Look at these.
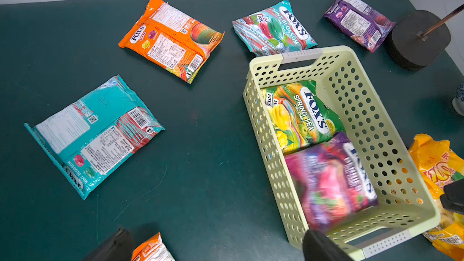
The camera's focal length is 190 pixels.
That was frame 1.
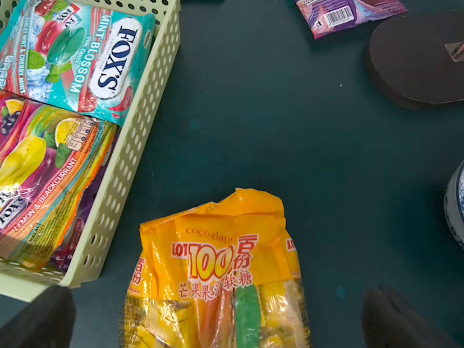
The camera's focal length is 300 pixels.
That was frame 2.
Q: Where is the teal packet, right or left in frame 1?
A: left
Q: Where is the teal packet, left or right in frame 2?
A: left
